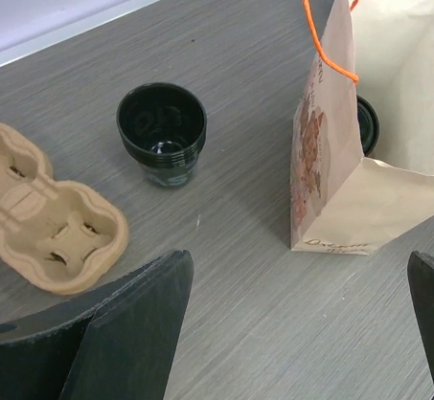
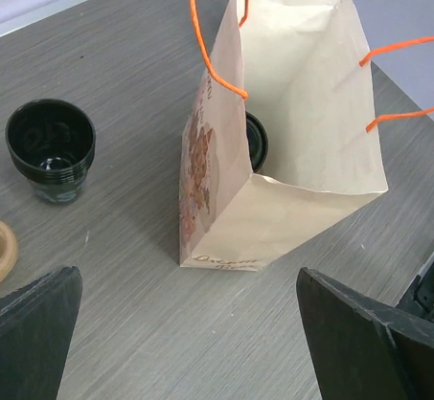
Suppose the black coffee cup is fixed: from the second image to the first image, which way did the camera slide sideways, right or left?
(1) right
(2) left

2

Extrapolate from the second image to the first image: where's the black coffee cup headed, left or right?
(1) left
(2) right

2

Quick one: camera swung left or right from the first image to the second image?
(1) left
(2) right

2

